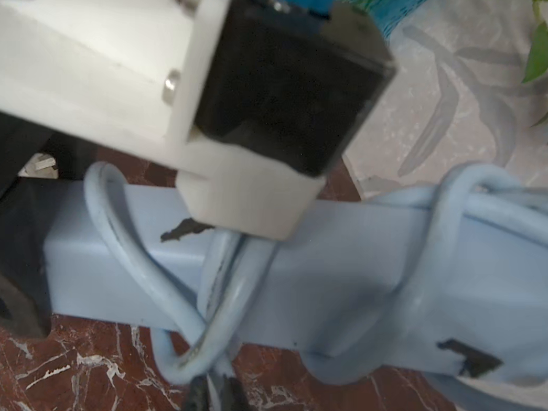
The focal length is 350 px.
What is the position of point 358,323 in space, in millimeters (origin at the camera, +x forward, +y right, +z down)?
(112, 24, 32)

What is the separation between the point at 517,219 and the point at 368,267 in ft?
0.142

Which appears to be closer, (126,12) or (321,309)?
(126,12)

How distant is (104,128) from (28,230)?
49 mm

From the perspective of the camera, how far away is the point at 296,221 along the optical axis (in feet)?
0.292

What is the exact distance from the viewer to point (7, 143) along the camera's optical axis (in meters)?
0.075

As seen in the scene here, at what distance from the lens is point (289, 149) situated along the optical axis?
0.247 ft

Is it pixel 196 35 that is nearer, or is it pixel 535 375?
pixel 196 35

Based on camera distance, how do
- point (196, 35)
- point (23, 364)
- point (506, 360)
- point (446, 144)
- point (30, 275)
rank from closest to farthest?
point (196, 35)
point (30, 275)
point (506, 360)
point (23, 364)
point (446, 144)

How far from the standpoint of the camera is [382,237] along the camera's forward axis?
4.32 inches

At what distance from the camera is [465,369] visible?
12.1cm

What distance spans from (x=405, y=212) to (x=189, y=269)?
67 mm

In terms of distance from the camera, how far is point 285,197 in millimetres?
84

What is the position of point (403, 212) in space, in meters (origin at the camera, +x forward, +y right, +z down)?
(0.116, 0.038, 0.002)

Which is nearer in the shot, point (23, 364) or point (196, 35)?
point (196, 35)

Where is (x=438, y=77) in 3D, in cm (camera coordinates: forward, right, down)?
(44.3, 18.4, -13.9)

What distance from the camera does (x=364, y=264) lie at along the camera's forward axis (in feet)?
0.342

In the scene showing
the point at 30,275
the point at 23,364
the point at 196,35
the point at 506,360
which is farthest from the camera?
the point at 23,364

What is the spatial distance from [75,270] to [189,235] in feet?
0.133

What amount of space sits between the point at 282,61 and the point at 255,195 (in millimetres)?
30

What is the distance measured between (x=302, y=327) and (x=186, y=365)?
0.037 meters

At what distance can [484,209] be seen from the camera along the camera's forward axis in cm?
11.3

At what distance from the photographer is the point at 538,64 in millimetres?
313
